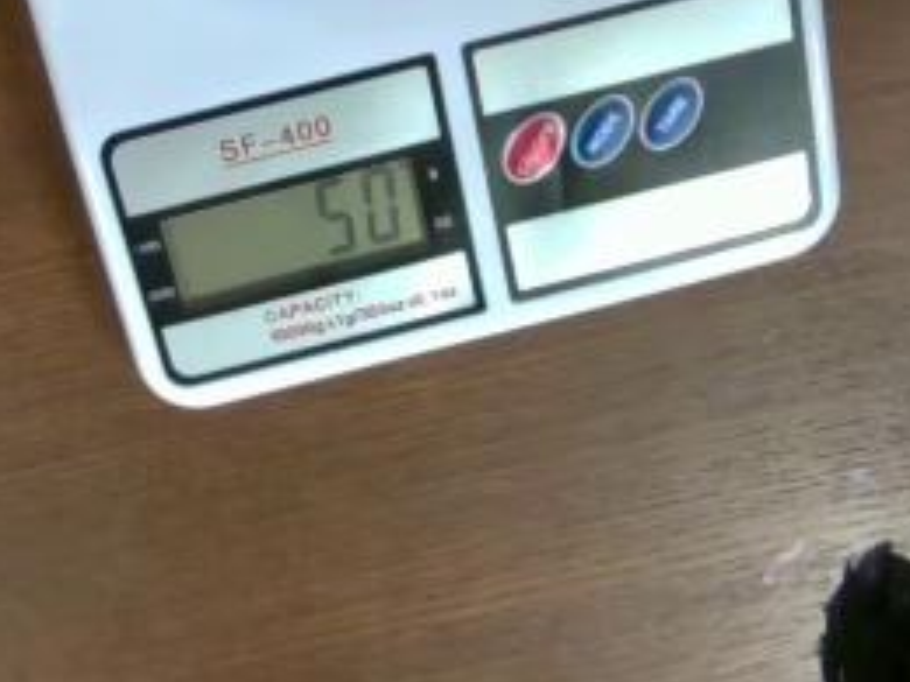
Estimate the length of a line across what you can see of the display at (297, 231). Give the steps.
Real size ≈ 5.1 cm
Edges: (173, 264), (417, 200)
Apparent size = √((417 - 173)² + (264 - 200)²) = 252 px
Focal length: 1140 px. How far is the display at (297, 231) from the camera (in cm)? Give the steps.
Depth = focal length × real size / apparent size = 1140 × 5.1 / 252 = 23.1 cm
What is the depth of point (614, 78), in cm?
22.8
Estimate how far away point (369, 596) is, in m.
0.264
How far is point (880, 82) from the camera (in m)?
0.252
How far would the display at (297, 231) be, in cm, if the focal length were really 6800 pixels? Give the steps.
Depth = focal length × real size / apparent size = 6800 × 5.1 / 252 = 137.6 cm
